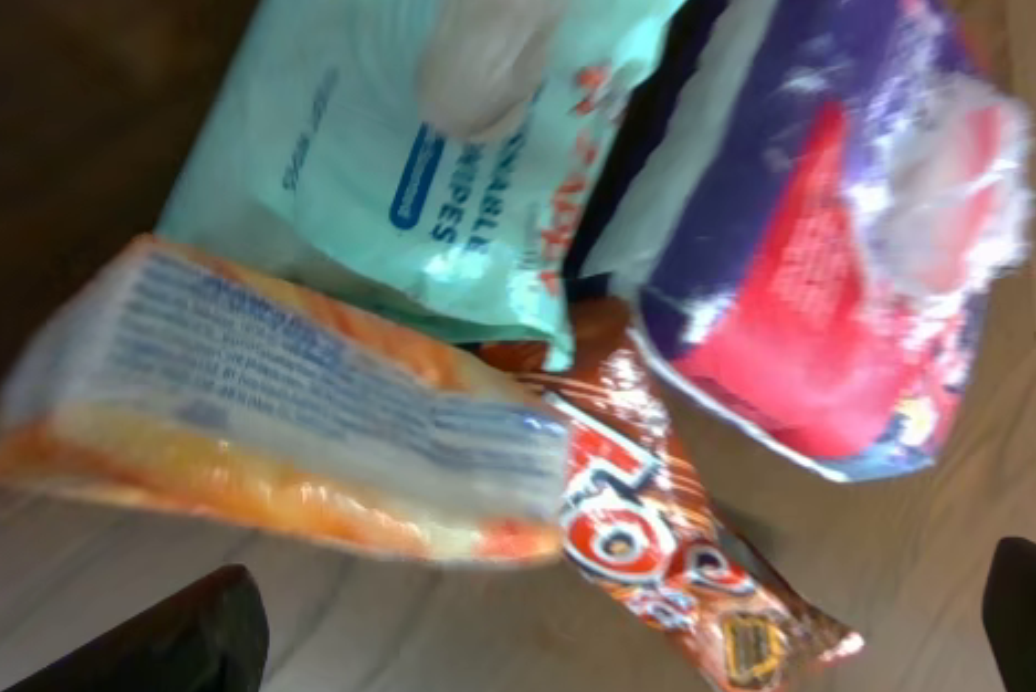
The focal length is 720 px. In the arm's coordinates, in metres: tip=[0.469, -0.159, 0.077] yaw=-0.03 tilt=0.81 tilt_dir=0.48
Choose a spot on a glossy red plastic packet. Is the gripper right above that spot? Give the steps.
Glossy red plastic packet: pixel (648, 542)
Where the gripper would land: (485, 561)
Gap right in the picture ≈ 0.062 m
Gap up in the picture ≈ -0.016 m (measured parallel to the ground, though from here the point appears above the landing spot)
Picture right, in the arm's axes = (cos(yaw), sin(yaw)) = (cos(-0.03), sin(-0.03)) = (1.000, -0.030)
Picture up, in the arm's axes = (-sin(yaw), cos(yaw)) = (0.030, 1.000)
Move = gap right × picture right + gap up × picture up = 0.062 × (1.000, -0.030) + (-0.016) × (0.030, 1.000) = (0.062, -0.018) m
Target = tip + move = (0.469, -0.159) + (0.062, -0.018) = (0.531, -0.177) m
Length of the move = √(0.062² + (-0.018)²) = 0.065 m
Lined up (within 0.02 m)? 0.065 ≥ 0.02, so no
